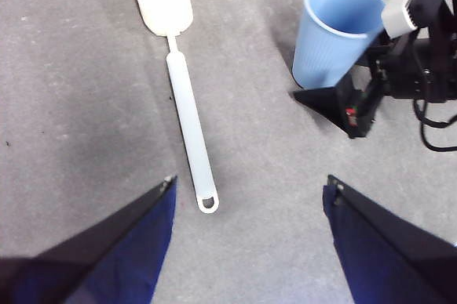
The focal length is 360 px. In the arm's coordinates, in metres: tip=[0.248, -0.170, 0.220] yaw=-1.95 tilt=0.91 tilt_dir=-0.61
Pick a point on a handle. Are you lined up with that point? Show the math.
Handle: pixel (207, 198)
Where the gripper would land, going straight down: (183, 264)
Error right in the image ≈ 0.017 m
Error up in the image ≈ 0.057 m
Image right, in the arm's axes = (cos(yaw), sin(yaw)) = (cos(-1.95), sin(-1.95)) = (-0.370, -0.929)
Image up, in the arm's axes = (-sin(yaw), cos(yaw)) = (0.929, -0.370)
Move = error right * image right + error up * image up = 0.017 * (-0.370, -0.929) + 0.057 * (0.929, -0.370) = (0.047, -0.037) m
Target = tip + move = (0.248, -0.170) + (0.047, -0.037) = (0.295, -0.207) m
Length of the move = sqrt(0.047^2 + (-0.037)^2) = 0.060 m
Lined up (within 0.02 m)? 0.060 >= 0.02, so no
